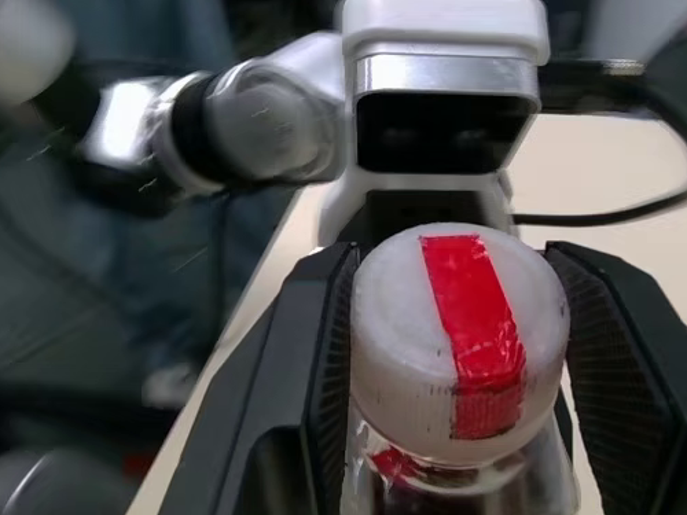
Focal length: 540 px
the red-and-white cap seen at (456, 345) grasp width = 3.3 cm
